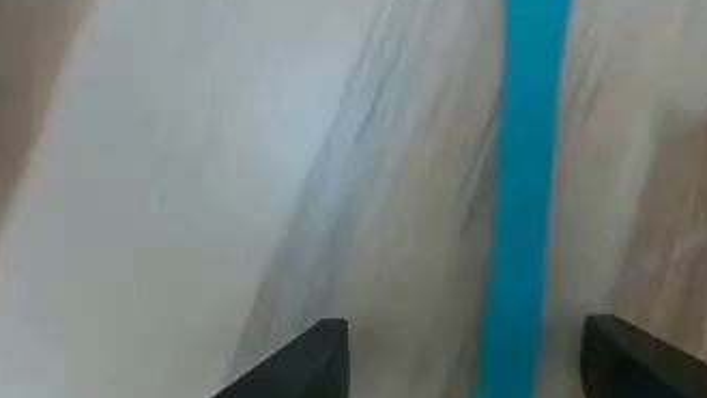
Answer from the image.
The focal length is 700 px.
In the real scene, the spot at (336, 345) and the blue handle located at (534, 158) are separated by 42 millimeters, point to point.
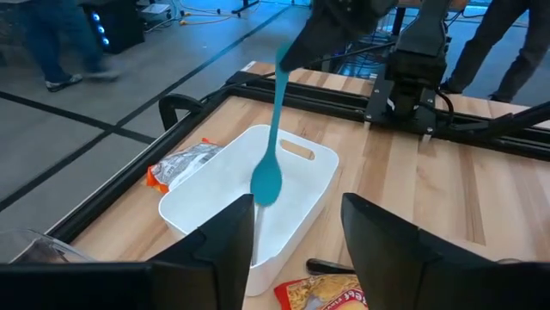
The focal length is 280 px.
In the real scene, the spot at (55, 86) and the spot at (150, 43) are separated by 1248 millimeters, point to point.
